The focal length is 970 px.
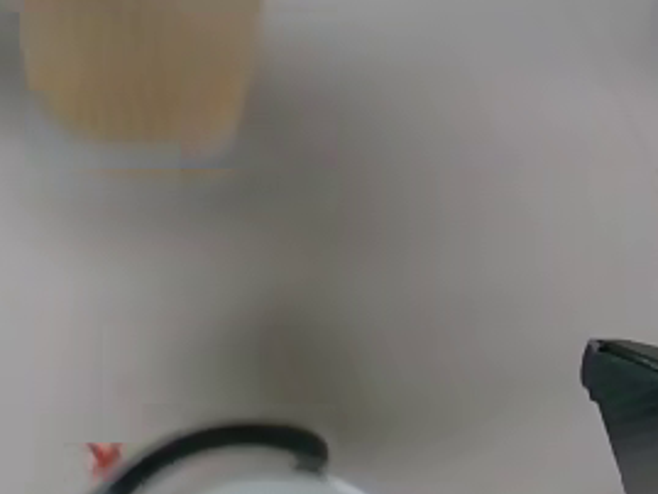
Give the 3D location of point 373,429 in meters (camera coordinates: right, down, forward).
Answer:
(0.014, 0.061, 0.327)

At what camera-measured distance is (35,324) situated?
12.04 inches

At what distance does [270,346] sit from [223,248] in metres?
0.039

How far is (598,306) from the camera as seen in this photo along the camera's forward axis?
38.3 cm

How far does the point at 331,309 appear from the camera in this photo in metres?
0.343

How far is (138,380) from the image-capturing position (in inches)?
12.19

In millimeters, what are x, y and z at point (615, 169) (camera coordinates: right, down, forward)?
(114, -31, 417)

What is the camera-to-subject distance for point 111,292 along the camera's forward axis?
0.319m

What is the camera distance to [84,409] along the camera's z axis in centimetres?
29.9

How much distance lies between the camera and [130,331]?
1.037ft

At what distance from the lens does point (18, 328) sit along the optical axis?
303 millimetres

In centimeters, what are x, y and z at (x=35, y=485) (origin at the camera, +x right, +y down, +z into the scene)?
(-8.9, 7.3, 28.3)

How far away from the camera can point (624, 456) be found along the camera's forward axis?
100mm
